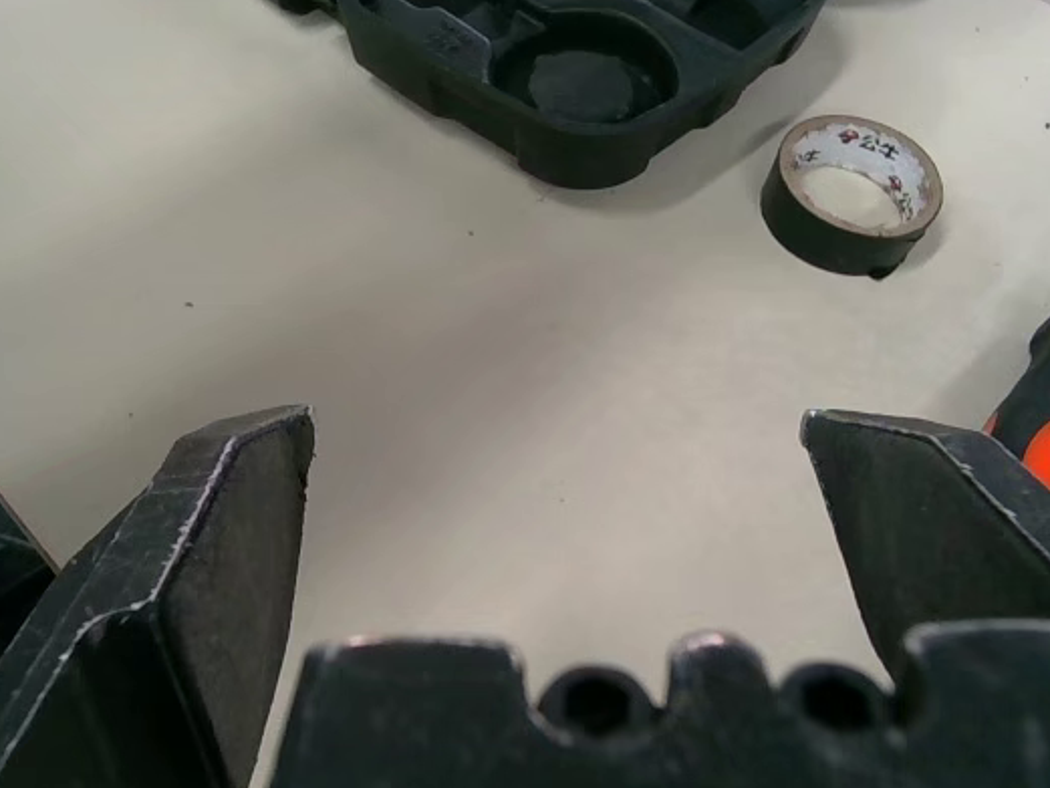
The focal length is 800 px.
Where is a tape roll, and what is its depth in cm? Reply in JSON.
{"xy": [867, 246], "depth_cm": 22.9}
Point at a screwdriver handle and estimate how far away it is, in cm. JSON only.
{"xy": [1046, 422], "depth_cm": 20.0}
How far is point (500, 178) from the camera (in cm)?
24.8
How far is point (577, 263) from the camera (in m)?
0.233
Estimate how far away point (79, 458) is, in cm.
19.7
